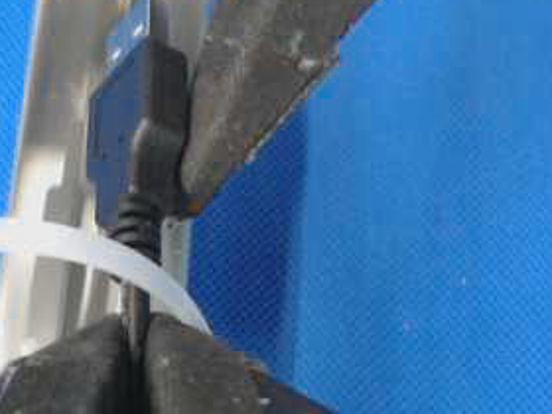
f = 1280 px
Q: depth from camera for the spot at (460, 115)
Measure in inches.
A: Its depth is about 10.4 inches.
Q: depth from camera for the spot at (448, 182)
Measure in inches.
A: Its depth is about 10.1 inches.
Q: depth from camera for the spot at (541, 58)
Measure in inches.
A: Its depth is about 10.8 inches.
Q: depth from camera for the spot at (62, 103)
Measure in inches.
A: Its depth is about 8.8 inches.
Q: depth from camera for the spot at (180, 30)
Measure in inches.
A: Its depth is about 9.1 inches.
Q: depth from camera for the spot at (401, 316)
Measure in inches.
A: Its depth is about 9.5 inches.
